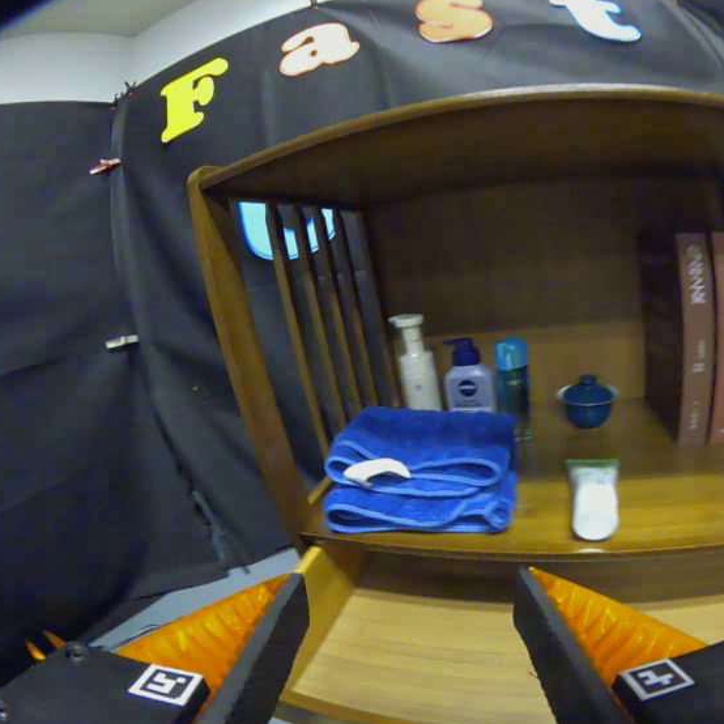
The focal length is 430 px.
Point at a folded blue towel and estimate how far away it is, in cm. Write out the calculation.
Pixel: (421, 472)
Edge pixels: (328, 447), (511, 458)
Span in the image = sqrt((511 - 328)^2 + (458 - 447)^2) = 183 px
Real span ≈ 17.0 cm
Distance = focal length * real span / span in the image = 430 * 17.0 / 183 = 39.9 cm
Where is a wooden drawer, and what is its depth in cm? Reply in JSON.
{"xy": [427, 658], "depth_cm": 34.4}
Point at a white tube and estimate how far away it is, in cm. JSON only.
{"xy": [595, 501], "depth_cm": 34.6}
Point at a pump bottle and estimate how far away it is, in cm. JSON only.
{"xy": [468, 377], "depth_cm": 51.8}
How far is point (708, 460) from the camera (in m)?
0.380
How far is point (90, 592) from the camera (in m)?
0.856
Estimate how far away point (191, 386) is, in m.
1.140
